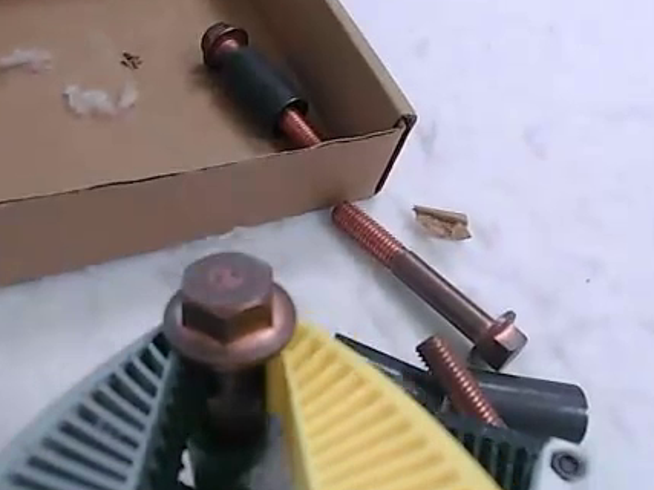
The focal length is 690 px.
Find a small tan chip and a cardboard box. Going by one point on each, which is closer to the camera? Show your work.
Small tan chip: pixel (440, 224), depth ≈ 25.1 cm
Cardboard box: pixel (149, 201), depth ≈ 22.0 cm
Comparison: 22.0 < 25.1
Answer: cardboard box
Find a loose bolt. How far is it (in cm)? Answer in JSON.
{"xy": [417, 279], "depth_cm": 23.0}
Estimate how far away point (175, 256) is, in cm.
23.9
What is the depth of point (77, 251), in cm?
22.5
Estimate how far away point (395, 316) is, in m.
0.229
